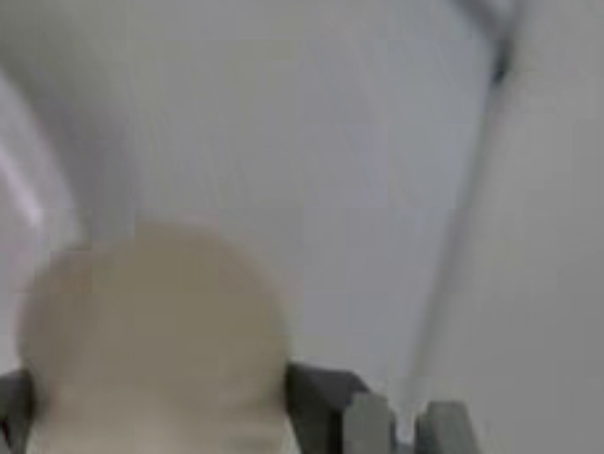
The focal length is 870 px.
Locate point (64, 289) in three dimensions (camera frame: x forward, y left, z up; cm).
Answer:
(23.2, 6.5, -1.7)

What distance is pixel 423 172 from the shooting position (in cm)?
44.9

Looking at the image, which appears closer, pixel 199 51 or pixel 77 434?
pixel 77 434

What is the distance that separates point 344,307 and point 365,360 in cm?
2.9

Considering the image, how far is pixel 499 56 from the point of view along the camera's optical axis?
46.6cm

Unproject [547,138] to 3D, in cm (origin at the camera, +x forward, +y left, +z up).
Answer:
(48.2, -12.4, 4.6)

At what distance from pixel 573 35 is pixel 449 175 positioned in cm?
10.6

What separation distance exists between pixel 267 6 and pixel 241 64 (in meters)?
0.031

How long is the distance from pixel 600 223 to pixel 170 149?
245mm

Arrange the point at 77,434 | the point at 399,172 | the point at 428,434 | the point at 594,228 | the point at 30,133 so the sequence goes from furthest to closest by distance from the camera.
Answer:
the point at 594,228
the point at 399,172
the point at 30,133
the point at 77,434
the point at 428,434

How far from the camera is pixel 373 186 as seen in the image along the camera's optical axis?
437mm

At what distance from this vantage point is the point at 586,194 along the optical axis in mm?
495

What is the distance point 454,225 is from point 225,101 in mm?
137

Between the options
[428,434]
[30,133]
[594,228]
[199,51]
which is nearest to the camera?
[428,434]

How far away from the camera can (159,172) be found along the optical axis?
38.7 cm

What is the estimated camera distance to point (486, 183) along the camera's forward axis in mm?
466

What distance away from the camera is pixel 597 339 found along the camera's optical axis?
1.649 ft

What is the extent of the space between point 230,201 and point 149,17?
9.2 cm

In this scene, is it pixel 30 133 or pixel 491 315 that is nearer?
pixel 30 133

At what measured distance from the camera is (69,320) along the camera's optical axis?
227mm

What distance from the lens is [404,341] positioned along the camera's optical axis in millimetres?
448

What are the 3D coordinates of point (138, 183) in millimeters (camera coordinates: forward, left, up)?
(382, 73, 19)

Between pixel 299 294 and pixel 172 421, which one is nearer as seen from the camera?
pixel 172 421
